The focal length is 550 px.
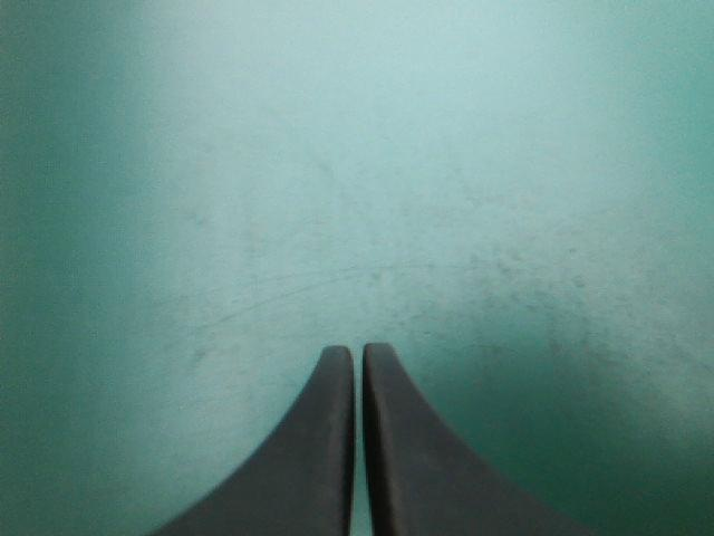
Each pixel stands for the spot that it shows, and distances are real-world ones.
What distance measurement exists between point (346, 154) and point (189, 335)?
160mm

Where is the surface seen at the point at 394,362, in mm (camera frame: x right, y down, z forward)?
(8, 23, 104)

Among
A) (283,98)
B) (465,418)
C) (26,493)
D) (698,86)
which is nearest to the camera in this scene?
(26,493)

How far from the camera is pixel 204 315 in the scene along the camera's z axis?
0.295 meters

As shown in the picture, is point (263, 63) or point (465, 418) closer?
point (465, 418)

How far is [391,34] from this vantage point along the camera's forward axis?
0.445 m

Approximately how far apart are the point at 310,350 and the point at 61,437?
0.122 metres

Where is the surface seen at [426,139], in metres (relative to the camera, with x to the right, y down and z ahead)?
(0.054, -0.074, 0.399)

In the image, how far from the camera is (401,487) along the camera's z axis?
0.067 m

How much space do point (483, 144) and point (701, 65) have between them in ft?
0.927

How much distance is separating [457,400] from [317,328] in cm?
8.8

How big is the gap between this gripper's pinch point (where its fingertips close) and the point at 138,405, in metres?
0.184

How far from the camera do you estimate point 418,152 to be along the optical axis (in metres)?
0.391

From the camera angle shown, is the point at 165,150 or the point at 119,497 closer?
the point at 119,497

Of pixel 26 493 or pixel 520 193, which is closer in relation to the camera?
pixel 26 493

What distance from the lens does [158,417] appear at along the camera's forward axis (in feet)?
0.870

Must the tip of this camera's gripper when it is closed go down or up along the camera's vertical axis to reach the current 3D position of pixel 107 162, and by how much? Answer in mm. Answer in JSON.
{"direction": "up", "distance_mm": 77}

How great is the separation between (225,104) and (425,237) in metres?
0.159

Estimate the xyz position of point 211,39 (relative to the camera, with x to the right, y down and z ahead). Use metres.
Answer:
(-0.100, -0.142, 0.392)

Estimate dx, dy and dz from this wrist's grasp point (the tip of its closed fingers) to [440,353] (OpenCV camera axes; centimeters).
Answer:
(4.9, 3.4, 20.1)

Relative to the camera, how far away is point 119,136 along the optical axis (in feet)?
1.098

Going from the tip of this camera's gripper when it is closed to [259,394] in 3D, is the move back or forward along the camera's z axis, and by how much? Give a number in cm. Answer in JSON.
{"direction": "forward", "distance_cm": 16.3}

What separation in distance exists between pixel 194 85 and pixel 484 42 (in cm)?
24.6

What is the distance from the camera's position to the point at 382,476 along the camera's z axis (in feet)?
0.255

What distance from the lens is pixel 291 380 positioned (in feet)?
0.953

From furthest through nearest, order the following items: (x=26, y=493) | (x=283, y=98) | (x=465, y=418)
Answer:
(x=283, y=98), (x=465, y=418), (x=26, y=493)

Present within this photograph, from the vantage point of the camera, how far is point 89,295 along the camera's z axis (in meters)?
0.284
